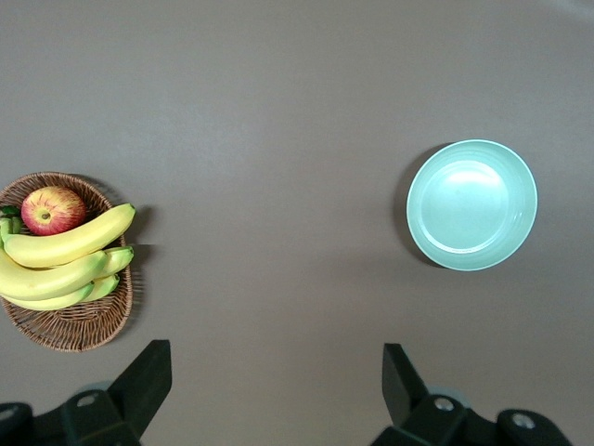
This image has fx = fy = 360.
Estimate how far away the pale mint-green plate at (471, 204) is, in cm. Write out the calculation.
True size ≈ 19.8 cm
Edge pixels: (471, 139), (471, 269)
Size in pixels = 269 - 139 = 130 px
Distance = focal length × true size / size in pixels = 360 × 19.8 / 130 = 54.8 cm
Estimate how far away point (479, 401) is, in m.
0.611
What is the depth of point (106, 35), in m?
0.521
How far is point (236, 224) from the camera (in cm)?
56.4
